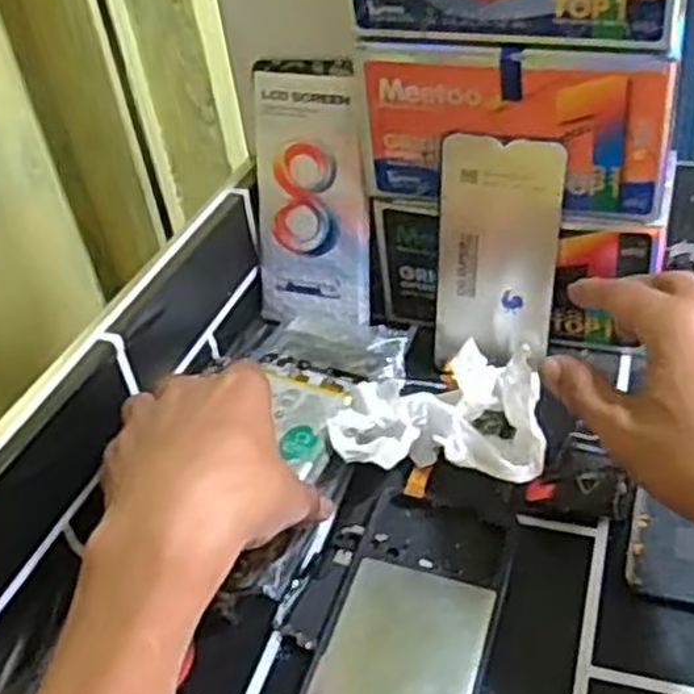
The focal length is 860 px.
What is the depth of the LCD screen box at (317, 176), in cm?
55.8
